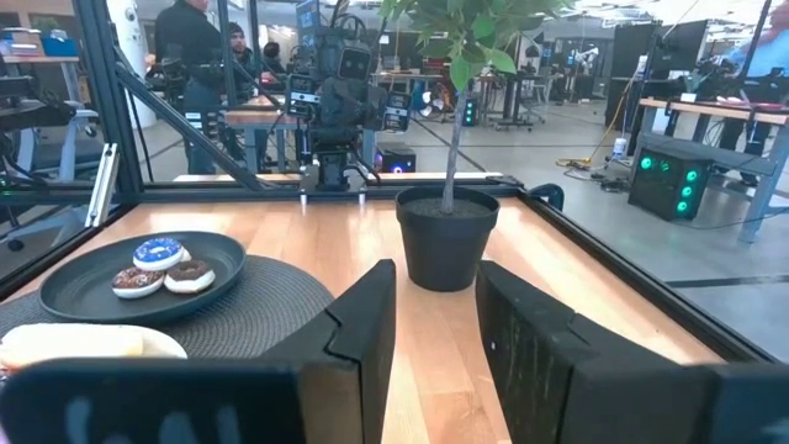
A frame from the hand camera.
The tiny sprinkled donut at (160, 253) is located 17.3 in from the end effector's fingertips.
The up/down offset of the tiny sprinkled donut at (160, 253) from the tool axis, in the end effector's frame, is 5.4 in down.
